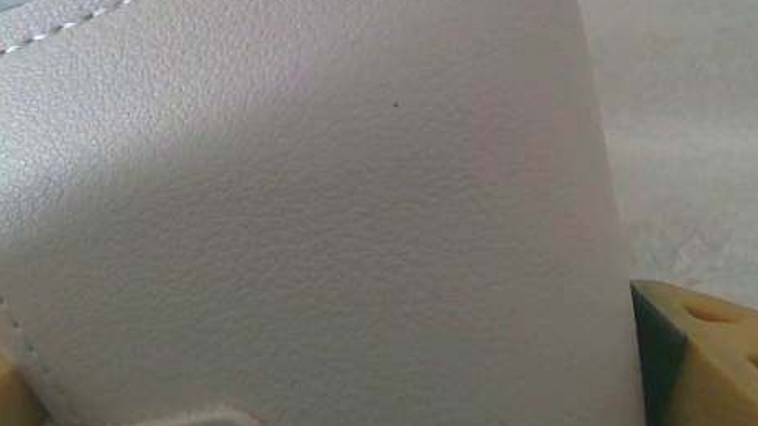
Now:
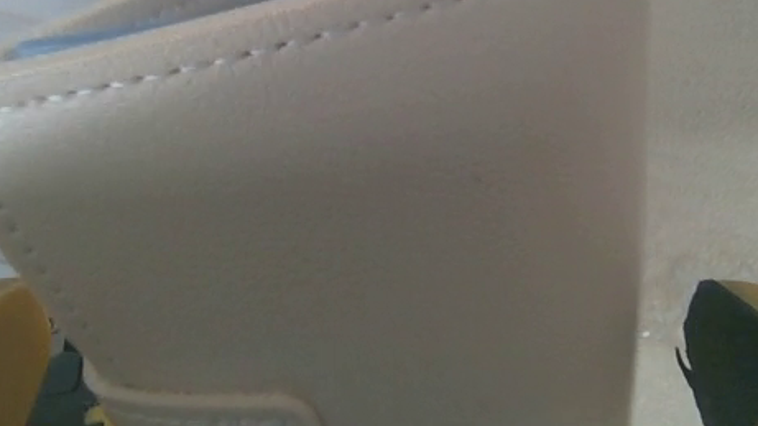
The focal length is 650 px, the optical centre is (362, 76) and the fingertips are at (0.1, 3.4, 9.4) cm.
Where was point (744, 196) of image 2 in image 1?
[696, 164]
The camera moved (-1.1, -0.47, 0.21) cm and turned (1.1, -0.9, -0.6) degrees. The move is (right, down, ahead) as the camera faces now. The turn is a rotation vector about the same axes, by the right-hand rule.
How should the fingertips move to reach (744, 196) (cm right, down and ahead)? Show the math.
In image 1: (696, 164)
Lens distortion: small
Without the rotation = (696, 164) rotated by (-1.1, 0.9, 0.6) degrees = (709, 181)
Parallax in x = 709 - 744 = -35 px
Pixels from centre = 709 - 362 = 347 px
Depth = (focal length · move right - pixels from centre · move ahead) / parallax = (650 · (-1.1) - 347 · 0.21) / (-35) = (-715 - 72.87) / (-35) = -787.87 / (-35) = 22.5 cm
Right of the camera = (x - centre x) · depth / focal length = (744 - 362) · 22.5 / 650 = 13.2 cm
Down from the camera = (y - centre y) · depth / focal length = (196 - 76) · 22.5 / 650 = 4.2 cm
From the fingertips = (right, down, depth) - fingertips = (13.2, 4.2, 22.5) - (0.1, 3.4, 9.4) = (13.1, 0.8, 13.1) cm
Between the fingers? no
